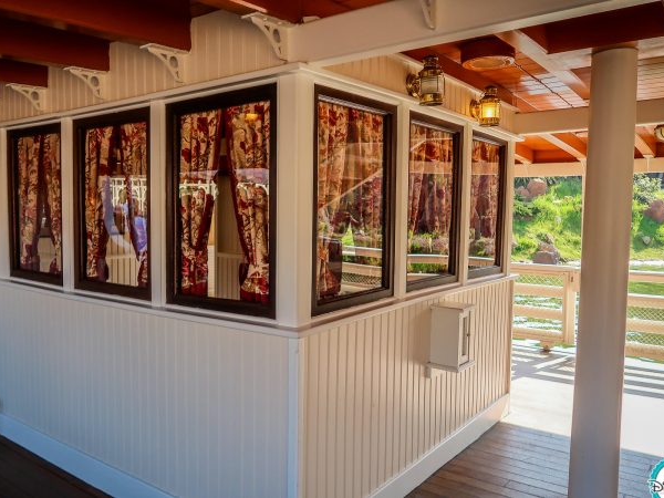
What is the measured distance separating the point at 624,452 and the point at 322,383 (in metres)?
2.71

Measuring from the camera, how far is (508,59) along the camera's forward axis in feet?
9.34

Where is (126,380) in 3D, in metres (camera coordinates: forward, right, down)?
(3.08, -1.18, 0.75)

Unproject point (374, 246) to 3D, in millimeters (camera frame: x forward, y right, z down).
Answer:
(3037, 234, -15)

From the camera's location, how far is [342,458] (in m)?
2.70

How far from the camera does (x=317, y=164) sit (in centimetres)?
251

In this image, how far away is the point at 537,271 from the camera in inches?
271

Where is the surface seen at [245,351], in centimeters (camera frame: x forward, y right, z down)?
(255, -41, 48)

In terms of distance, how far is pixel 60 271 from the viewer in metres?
3.59

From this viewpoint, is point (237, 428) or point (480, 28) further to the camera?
point (237, 428)

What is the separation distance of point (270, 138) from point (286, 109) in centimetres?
16

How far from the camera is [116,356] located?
3.13 meters

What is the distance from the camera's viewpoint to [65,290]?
3.43 metres

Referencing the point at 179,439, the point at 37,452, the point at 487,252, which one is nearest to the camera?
the point at 179,439

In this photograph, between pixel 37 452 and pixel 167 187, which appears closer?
pixel 167 187

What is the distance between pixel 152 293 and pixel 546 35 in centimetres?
246

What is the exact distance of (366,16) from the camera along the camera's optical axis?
210cm

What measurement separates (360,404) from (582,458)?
1178 millimetres

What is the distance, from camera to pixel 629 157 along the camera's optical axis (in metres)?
2.73

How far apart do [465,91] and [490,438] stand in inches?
100

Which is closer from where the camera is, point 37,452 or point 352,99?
point 352,99

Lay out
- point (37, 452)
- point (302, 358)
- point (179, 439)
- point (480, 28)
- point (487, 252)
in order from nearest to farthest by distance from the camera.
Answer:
point (480, 28)
point (302, 358)
point (179, 439)
point (37, 452)
point (487, 252)

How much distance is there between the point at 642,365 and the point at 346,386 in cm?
490
